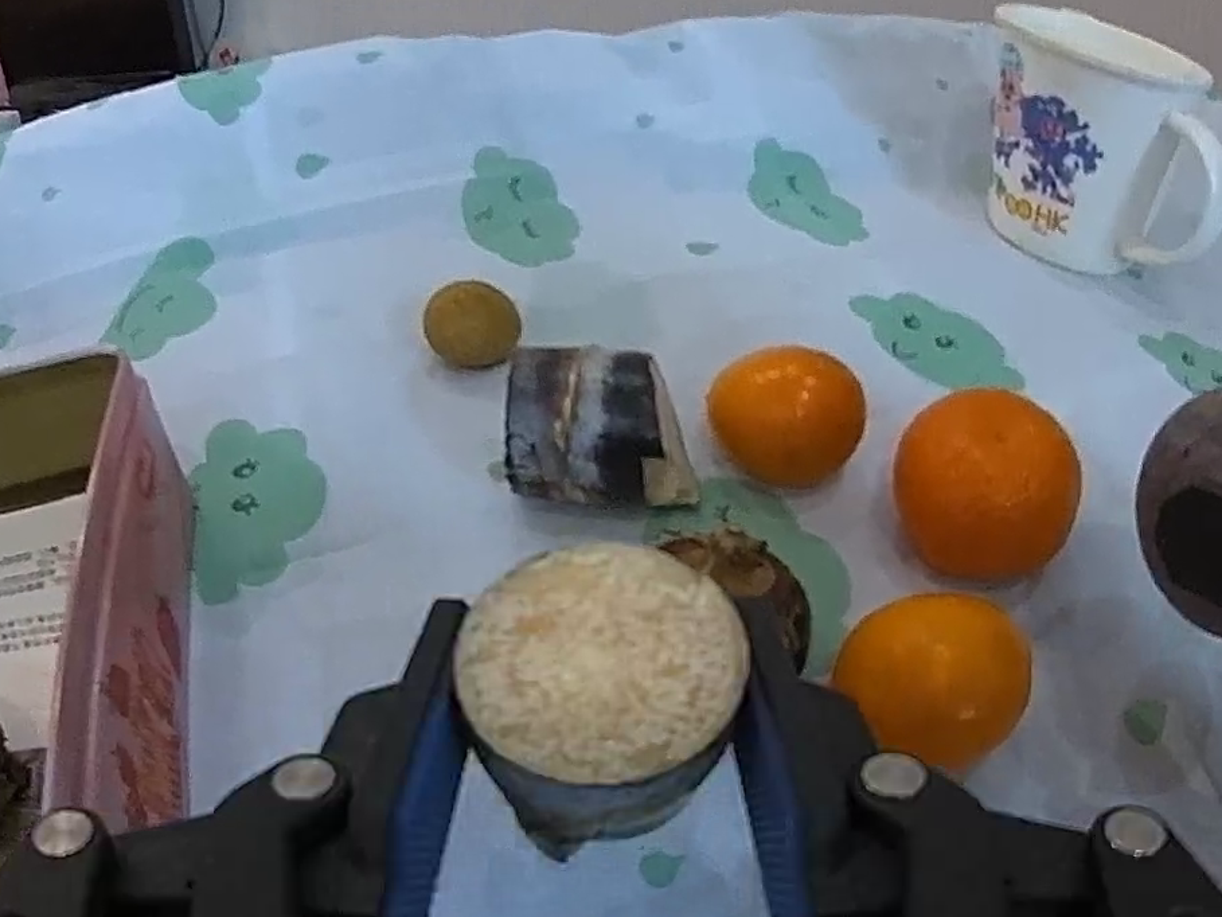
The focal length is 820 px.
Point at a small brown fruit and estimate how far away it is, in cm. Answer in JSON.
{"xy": [469, 323], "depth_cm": 23.9}
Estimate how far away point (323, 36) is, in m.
1.416
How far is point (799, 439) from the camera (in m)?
0.193
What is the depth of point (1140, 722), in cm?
14.5
